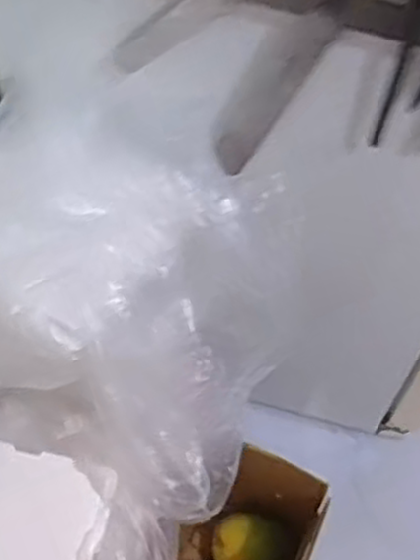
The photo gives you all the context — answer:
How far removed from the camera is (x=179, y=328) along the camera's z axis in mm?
866

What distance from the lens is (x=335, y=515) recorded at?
135.1 cm

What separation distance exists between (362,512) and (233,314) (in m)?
0.648

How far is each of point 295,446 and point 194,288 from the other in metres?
0.606

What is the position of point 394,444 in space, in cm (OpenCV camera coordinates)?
(33.7, 30.0, 139.4)

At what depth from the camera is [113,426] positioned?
2.612 ft

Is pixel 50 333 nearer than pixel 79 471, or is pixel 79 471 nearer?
pixel 50 333

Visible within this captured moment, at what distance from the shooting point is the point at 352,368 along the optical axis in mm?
1349

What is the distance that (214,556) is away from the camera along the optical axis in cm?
122.0

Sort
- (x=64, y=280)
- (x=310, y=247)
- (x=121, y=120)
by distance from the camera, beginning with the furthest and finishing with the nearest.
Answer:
1. (x=310, y=247)
2. (x=121, y=120)
3. (x=64, y=280)

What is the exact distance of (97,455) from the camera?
0.909 metres

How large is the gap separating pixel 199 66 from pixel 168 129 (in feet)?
0.235

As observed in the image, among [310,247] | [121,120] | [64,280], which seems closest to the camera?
[64,280]

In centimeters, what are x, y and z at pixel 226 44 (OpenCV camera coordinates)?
(1.6, -21.9, 77.7)

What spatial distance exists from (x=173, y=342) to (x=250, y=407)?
1.828ft

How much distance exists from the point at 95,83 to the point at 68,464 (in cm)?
42.5

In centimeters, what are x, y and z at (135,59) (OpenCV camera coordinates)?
(-7.4, -21.8, 82.5)

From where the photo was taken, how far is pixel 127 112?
2.763 ft

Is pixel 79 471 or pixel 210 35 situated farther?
pixel 79 471

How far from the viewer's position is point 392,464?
1.392 m

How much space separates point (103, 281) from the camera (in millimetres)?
751

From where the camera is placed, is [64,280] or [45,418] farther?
[45,418]

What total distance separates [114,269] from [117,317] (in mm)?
48
